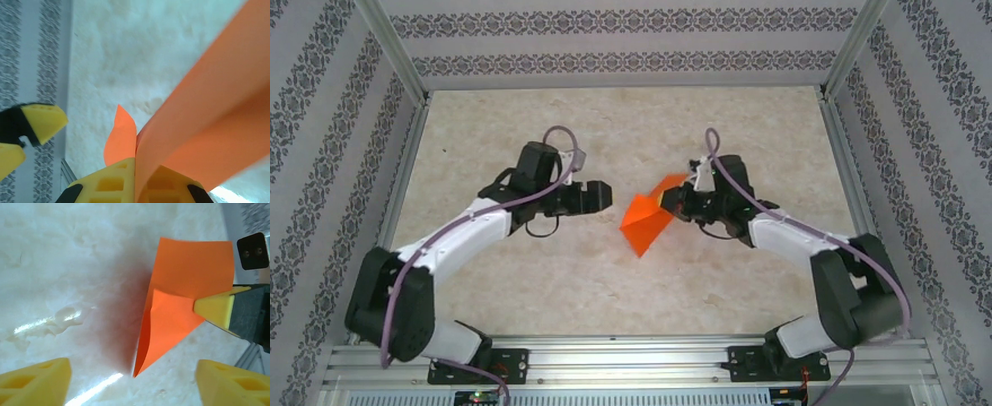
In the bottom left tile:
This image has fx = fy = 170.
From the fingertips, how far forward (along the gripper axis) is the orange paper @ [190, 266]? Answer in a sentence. Moving straight along its axis, the tool tip reaches the level of the orange paper @ [190, 266] after 117 millimetres.
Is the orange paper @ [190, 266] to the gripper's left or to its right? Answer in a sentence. Relative to the gripper, the orange paper @ [190, 266] is on the right.
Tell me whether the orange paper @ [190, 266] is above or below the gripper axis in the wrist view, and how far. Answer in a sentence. Measured in the wrist cam image, the orange paper @ [190, 266]'s vertical distance from the end effector's aim line is 30 millimetres up.
